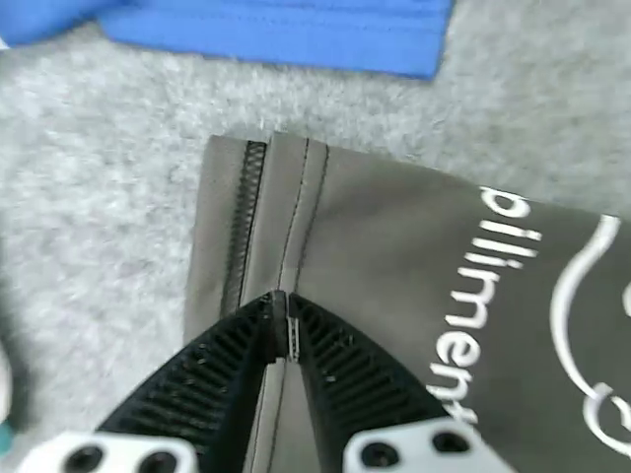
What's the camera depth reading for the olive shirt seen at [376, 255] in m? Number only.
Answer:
0.150
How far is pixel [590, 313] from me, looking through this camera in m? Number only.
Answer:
0.149
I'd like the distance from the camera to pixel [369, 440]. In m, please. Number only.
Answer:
0.074
